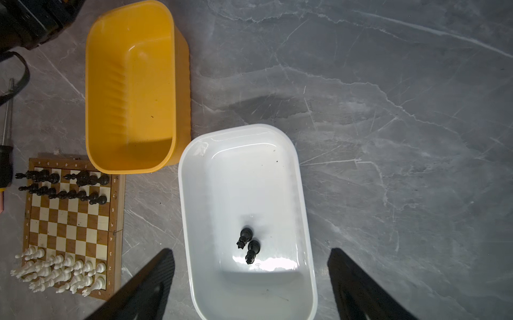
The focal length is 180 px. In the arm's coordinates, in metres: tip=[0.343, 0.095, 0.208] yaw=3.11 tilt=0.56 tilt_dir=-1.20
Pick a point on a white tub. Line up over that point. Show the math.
White tub: pixel (183, 199)
Where the gripper would land: (277, 194)
Offset right in the picture ~ -0.122 m
Offset up in the picture ~ -0.001 m
Picture right, in the arm's axes = (cos(yaw), sin(yaw)) = (cos(3.11), sin(3.11)) = (-1.000, 0.032)
Picture up, in the arm's axes = (-sin(yaw), cos(yaw)) = (-0.032, -1.000)
Move = offset right * picture right + offset up * picture up = -0.122 * (-1.000, 0.032) + (-0.001) * (-0.032, -1.000) = (0.122, -0.003) m
Goal = tip + move = (0.343, 0.095) + (0.122, -0.003) = (0.465, 0.092) m
Length of the move = sqrt(0.122**2 + (-0.003)**2) = 0.122 m
Lined up before the move (within 0.02 m)? 0.122 >= 0.02, so no
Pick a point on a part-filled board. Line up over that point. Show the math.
Part-filled board: pixel (72, 219)
Where the gripper would land: (277, 194)
Offset right in the picture ~ -0.399 m
Offset up in the picture ~ -0.058 m
Picture right, in the arm's axes = (cos(yaw), sin(yaw)) = (cos(3.11), sin(3.11)) = (-1.000, 0.032)
Picture up, in the arm's axes = (-sin(yaw), cos(yaw)) = (-0.032, -1.000)
Move = offset right * picture right + offset up * picture up = -0.399 * (-1.000, 0.032) + (-0.058) * (-0.032, -1.000) = (0.401, 0.045) m
Goal = tip + move = (0.343, 0.095) + (0.401, 0.045) = (0.744, 0.140) m
Length of the move = sqrt(0.401**2 + 0.045**2) = 0.404 m
Lined up before the move (within 0.02 m)? 0.404 >= 0.02, so no
